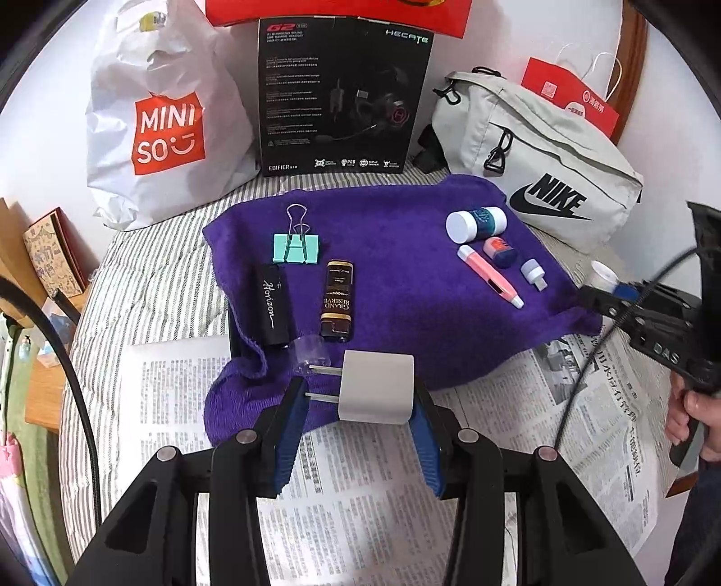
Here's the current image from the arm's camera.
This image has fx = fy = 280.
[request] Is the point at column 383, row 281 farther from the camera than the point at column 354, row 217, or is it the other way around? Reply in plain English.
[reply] That's the point at column 354, row 217.
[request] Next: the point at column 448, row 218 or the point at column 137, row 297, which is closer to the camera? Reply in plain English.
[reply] The point at column 137, row 297 is in front.
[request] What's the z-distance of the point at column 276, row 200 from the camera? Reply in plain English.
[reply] That's 10.1 in.
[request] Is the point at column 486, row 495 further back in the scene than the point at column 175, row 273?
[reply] no
